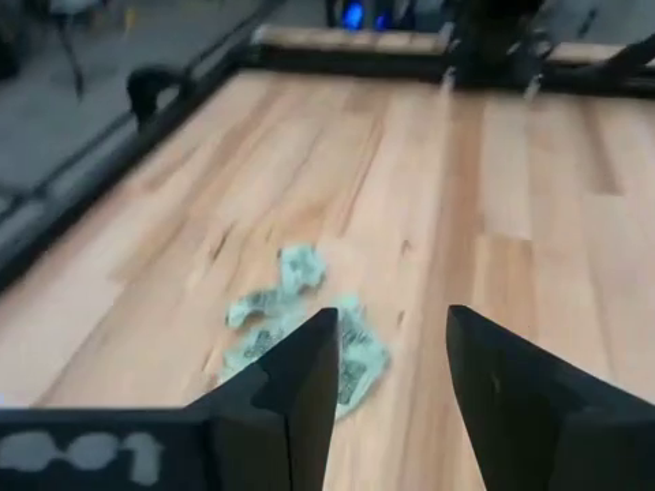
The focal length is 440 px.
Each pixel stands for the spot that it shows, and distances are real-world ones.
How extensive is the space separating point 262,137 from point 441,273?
11.25 inches

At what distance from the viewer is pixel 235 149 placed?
1.650 ft

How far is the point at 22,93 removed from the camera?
286.3 cm

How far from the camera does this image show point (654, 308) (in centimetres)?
29.7

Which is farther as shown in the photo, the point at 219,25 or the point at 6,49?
the point at 219,25

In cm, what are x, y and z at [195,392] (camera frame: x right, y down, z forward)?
(-8.2, 9.2, 28.0)

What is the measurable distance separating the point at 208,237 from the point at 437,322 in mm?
209

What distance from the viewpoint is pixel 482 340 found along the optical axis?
8.2cm

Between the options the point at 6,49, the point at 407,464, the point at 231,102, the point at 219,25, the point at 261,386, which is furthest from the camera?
the point at 219,25

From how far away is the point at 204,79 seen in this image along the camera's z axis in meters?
0.606

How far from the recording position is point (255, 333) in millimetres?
305

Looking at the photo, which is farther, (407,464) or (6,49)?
(6,49)

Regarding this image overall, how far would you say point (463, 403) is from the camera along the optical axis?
0.092 m

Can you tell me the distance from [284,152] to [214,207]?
0.112 metres

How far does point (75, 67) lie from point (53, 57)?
390 mm

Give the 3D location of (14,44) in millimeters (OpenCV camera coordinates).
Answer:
(-2207, -1422, 3259)

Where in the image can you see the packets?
[299, 321]

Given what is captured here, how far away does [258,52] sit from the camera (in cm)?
69.0
